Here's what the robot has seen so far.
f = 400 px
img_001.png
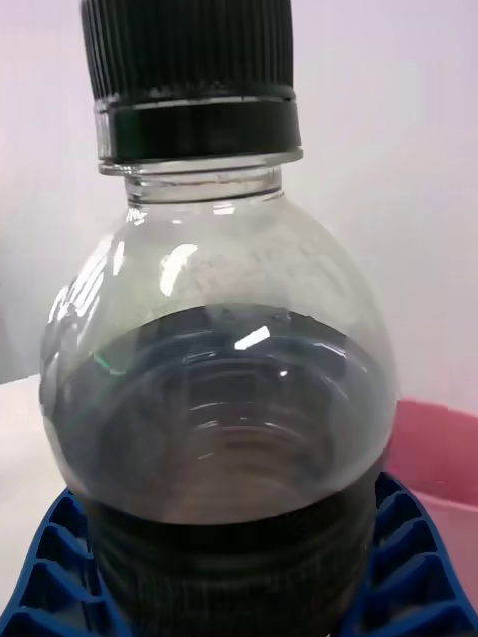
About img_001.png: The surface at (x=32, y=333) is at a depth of 1.077 meters.
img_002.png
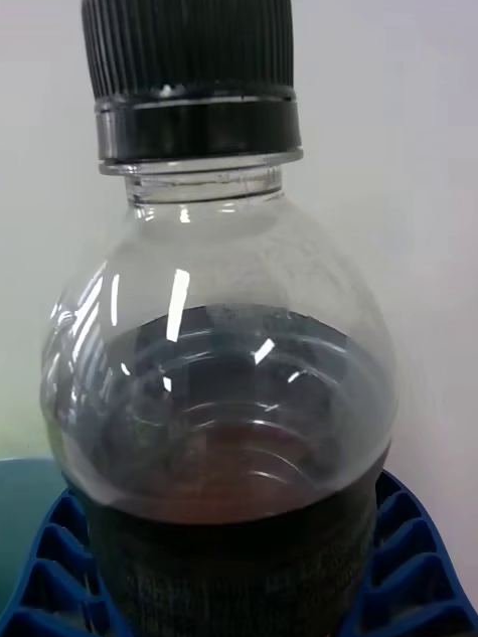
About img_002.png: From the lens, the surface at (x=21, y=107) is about 0.231 meters away.
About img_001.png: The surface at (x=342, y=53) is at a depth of 0.451 meters.
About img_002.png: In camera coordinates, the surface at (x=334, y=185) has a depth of 0.215 meters.
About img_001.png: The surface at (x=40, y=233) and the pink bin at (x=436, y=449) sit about 0.939 meters from each other.
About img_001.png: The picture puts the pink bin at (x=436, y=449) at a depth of 0.395 meters.
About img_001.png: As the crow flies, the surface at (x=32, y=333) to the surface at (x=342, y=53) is 0.990 meters.
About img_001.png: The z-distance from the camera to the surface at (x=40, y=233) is 0.949 meters.
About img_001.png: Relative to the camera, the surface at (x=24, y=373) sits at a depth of 1.149 meters.
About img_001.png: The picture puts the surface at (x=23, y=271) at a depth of 1.040 meters.
